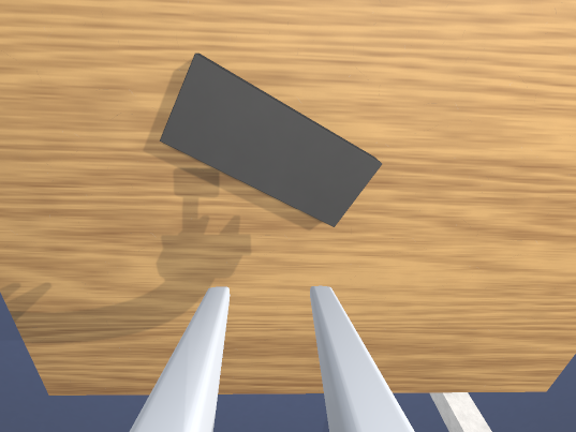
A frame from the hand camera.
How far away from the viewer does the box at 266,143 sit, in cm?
I'd say 27.1 cm.
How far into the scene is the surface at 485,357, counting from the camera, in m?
It's roughly 0.493 m from the lens.
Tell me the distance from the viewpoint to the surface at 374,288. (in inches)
Its depth is about 15.9 in.
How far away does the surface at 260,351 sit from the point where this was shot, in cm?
The depth is 44.3 cm.
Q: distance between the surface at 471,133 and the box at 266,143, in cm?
About 20.8 cm, straight-line.
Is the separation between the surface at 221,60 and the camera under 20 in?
yes
